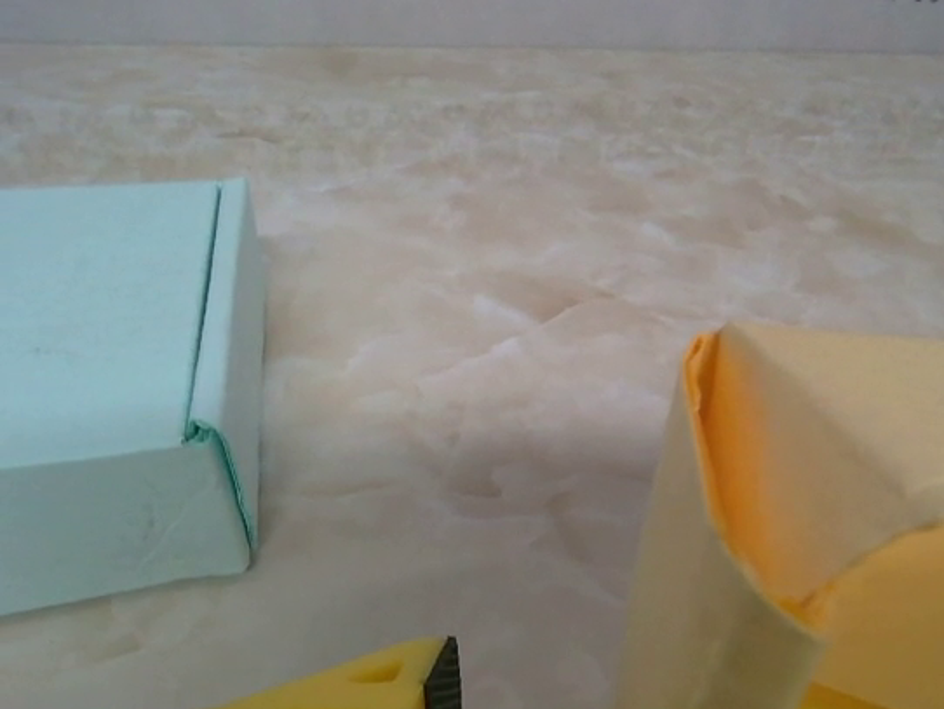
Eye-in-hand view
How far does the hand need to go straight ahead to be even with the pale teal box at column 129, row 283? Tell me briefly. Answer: 0.085 m along the approach axis.
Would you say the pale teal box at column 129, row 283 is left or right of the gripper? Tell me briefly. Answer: The pale teal box at column 129, row 283? left.
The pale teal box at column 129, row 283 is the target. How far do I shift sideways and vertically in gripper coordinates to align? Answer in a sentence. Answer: It's 0.097 m to the left and 0.032 m up in the gripper's frame.
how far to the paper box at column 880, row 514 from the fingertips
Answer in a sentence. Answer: The paper box at column 880, row 514 is 0.058 m away.
